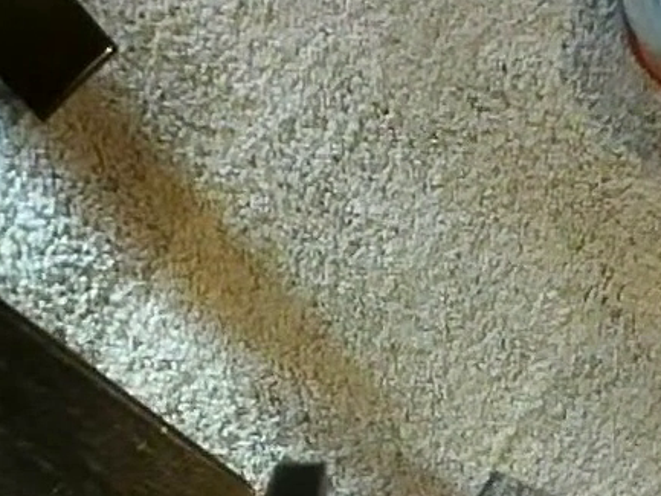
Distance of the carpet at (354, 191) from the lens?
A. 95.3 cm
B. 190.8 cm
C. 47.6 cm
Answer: A. 95.3 cm
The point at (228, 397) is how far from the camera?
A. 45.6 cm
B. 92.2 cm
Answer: B. 92.2 cm
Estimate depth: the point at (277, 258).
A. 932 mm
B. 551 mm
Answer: A. 932 mm
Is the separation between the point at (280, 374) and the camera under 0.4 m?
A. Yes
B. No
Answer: B. No
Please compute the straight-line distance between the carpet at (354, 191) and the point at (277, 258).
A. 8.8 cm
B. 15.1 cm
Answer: A. 8.8 cm
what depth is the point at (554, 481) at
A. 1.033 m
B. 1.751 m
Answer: A. 1.033 m
